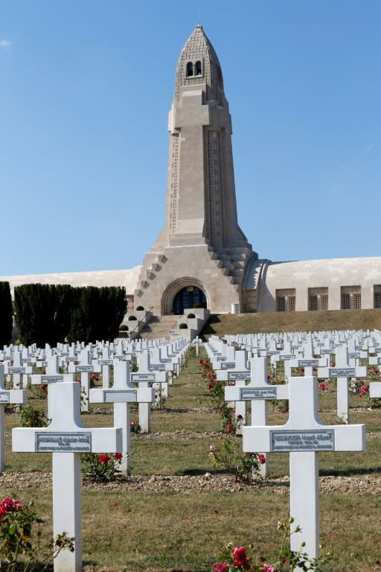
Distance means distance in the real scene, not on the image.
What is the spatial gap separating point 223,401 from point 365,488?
17.4 ft

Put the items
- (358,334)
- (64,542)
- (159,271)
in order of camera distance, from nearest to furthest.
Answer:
1. (64,542)
2. (358,334)
3. (159,271)

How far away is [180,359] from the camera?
20141mm

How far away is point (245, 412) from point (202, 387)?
22.7 ft

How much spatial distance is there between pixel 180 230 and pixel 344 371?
4409cm

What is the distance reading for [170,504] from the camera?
6.26 m

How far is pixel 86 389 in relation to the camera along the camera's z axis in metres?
12.7

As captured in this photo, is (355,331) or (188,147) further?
(188,147)

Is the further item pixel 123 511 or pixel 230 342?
pixel 230 342

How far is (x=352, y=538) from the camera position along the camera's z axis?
17.4 ft

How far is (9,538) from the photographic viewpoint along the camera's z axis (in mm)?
4227

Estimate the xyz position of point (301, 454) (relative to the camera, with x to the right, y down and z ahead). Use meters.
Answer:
(0.63, 0.95, 4.51)

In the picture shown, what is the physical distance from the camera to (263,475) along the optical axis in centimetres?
717

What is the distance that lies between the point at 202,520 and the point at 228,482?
4.12 ft

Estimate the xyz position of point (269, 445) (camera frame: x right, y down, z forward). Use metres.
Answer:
(0.45, 0.91, 4.60)

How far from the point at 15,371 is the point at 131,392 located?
21.0ft

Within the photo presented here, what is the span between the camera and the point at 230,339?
105 feet

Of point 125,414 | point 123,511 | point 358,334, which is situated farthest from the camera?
point 358,334

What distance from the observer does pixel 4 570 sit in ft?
16.1

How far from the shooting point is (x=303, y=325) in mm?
41906

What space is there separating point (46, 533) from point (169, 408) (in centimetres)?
736

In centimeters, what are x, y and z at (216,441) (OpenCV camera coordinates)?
(30, 180, 932)

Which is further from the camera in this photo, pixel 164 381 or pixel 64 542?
pixel 164 381
